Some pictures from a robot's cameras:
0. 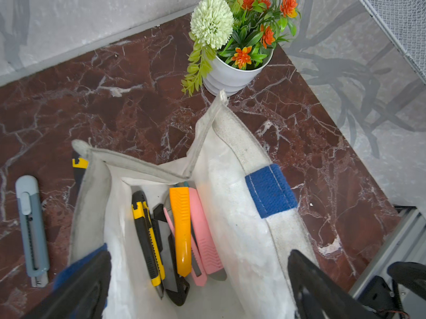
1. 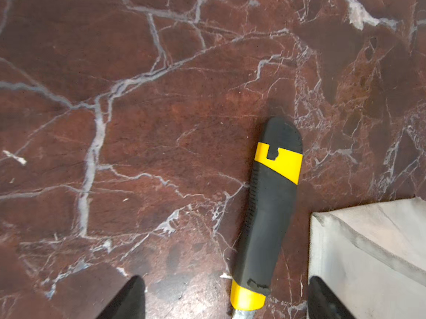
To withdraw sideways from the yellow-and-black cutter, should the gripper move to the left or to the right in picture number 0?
right
